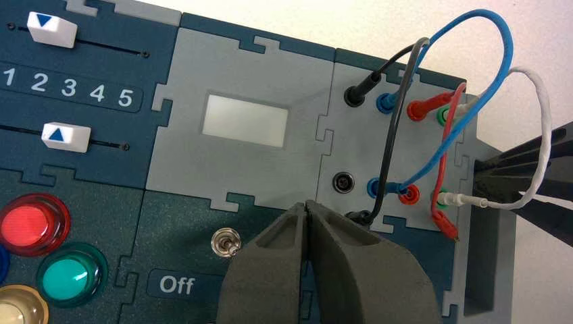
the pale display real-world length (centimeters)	4.8
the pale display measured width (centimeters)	2.4
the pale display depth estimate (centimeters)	17.4
